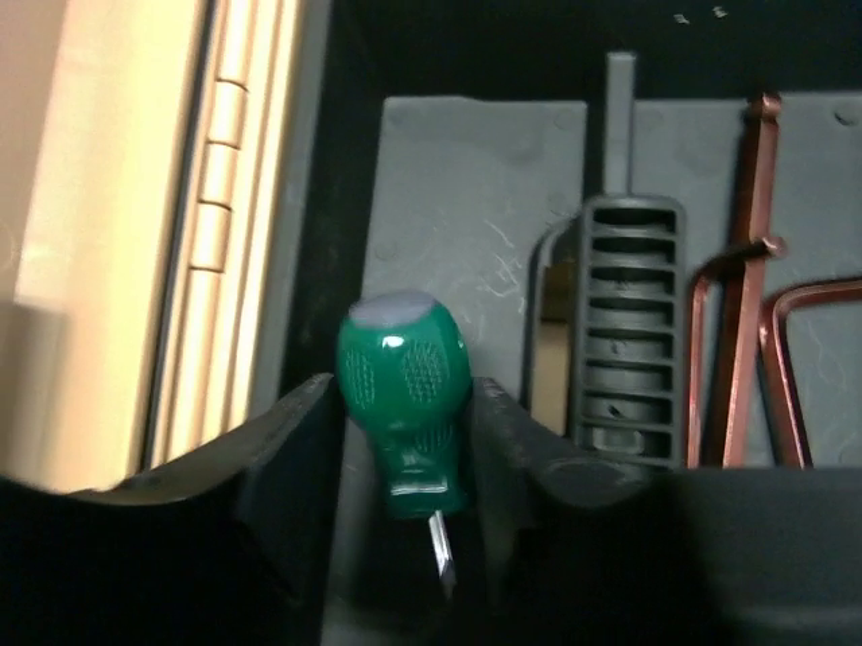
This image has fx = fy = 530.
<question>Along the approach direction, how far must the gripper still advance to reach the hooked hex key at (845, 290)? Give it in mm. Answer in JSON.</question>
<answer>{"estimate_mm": 33}</answer>
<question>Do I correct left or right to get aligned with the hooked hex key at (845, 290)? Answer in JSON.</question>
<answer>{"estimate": "right"}</answer>
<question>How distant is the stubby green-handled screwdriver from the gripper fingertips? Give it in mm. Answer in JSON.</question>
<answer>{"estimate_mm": 23}</answer>
